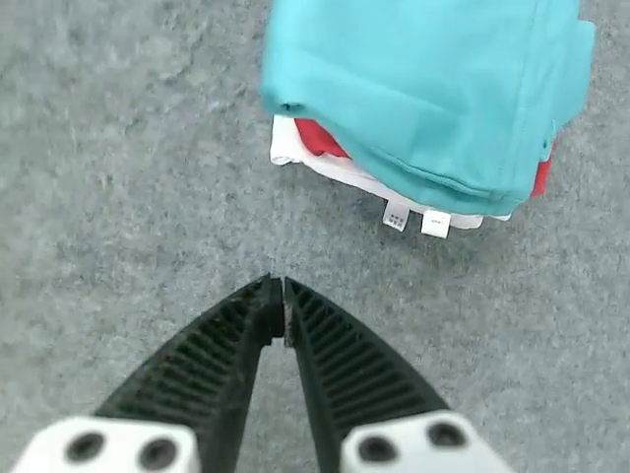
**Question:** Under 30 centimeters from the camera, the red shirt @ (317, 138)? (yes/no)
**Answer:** Yes.

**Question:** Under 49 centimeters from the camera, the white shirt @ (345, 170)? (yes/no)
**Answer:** Yes.

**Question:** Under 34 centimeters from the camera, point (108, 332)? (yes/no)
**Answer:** Yes.

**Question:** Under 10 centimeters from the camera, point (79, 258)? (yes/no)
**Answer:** No.

